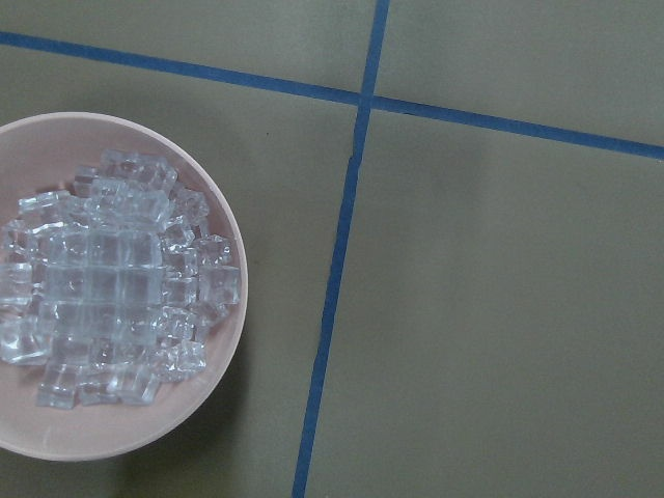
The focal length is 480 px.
The spot at (634, 416) to the spot at (265, 406), how far?
A: 295 millimetres
B: 153 millimetres
Answer: A
In terms of depth, which comes first from the camera: the spot at (634, 416) or the spot at (57, 395)?
A: the spot at (634, 416)
B: the spot at (57, 395)
Answer: B
How far off is the spot at (549, 324) from whoever took this picture?
A: 218 millimetres
B: 382 millimetres
C: 669 millimetres
Answer: B
Can you tell how far the spot at (634, 192) is from the camera?
A: 189 millimetres
B: 384 millimetres
Answer: B
What depth does the camera see the spot at (452, 359) at?
A: 186 millimetres
B: 91 millimetres
C: 44 millimetres
D: 380 millimetres
Answer: D
